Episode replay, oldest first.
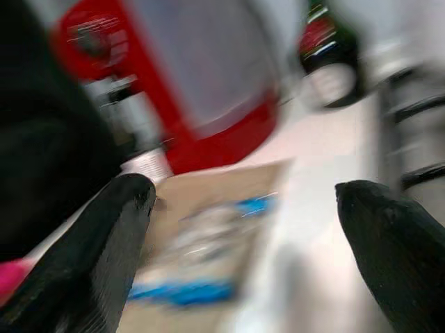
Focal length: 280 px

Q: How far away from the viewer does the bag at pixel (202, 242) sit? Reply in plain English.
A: Roughly 27.8 cm from the viewpoint.
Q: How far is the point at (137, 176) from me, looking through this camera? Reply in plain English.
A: Approximately 9.5 cm.
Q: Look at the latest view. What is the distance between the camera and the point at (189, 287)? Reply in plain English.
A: Close to 22.5 cm.
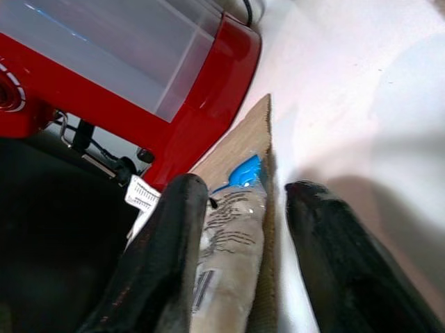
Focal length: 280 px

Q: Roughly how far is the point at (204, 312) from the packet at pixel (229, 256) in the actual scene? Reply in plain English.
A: I'd say 2.1 cm.
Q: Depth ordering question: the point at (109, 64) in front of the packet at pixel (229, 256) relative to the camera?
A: No.
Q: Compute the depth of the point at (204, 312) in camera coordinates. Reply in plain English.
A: Depth: 9.5 cm.
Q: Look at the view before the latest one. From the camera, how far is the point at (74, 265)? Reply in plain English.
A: I'd say 5.7 cm.
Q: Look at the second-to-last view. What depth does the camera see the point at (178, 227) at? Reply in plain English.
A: The depth is 32.2 cm.
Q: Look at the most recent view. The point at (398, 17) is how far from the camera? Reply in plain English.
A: It's roughly 13.5 cm from the lens.
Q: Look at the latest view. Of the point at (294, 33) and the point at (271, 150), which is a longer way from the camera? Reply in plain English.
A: The point at (294, 33) sits farther back.
